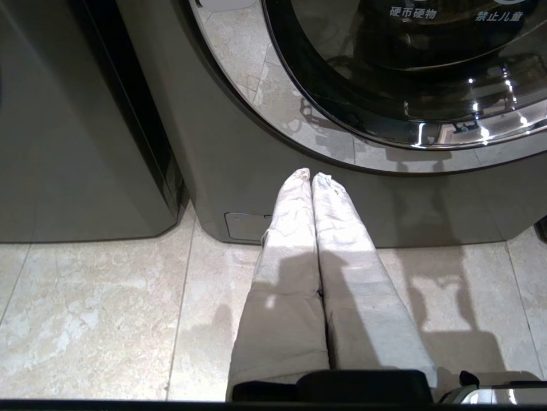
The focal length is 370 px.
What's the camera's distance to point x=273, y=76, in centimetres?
36.9 cm
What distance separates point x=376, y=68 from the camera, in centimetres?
40.3 cm
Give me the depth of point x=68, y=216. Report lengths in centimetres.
67.8 cm
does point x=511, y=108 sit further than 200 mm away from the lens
yes
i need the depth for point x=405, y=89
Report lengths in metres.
0.431 m
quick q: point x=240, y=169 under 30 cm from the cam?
no
